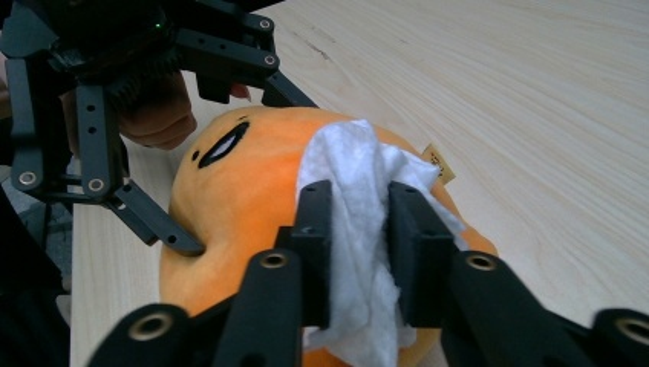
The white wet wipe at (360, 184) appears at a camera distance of 0.090 m.
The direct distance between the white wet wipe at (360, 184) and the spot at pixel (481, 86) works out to 0.247 m.
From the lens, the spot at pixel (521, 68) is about 0.296 m away.
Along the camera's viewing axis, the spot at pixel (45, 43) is 0.136 m out.
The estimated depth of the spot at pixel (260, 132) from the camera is 0.133 m.
